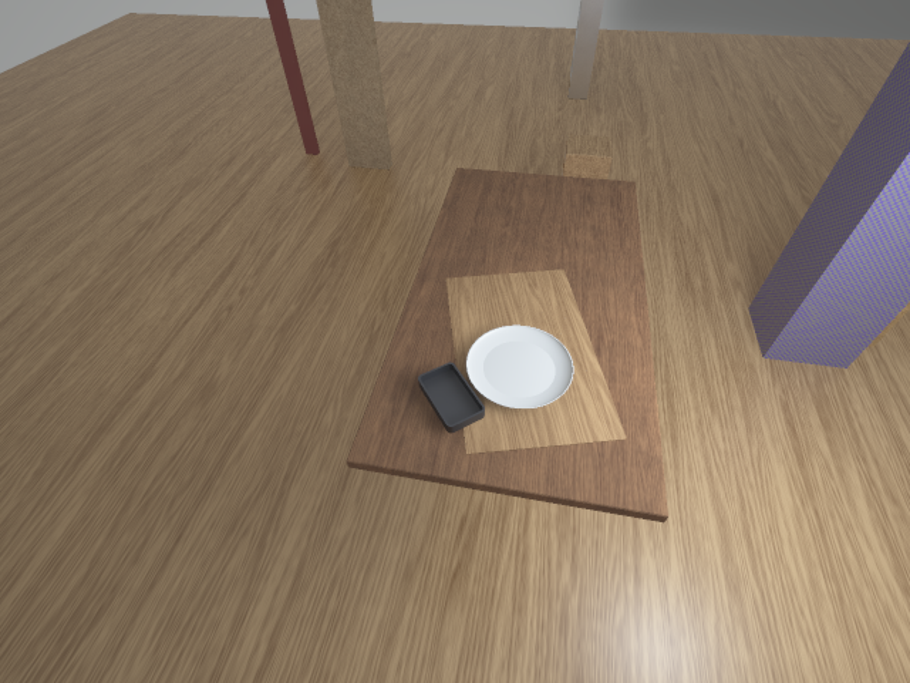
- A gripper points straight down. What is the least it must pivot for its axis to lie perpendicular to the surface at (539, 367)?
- 0°
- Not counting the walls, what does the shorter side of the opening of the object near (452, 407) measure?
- 0.075 m
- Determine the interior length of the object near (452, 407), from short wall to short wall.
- 0.132 m
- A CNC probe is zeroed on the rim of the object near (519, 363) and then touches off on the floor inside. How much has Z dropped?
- 0.014 m
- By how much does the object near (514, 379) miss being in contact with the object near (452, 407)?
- 0.010 m
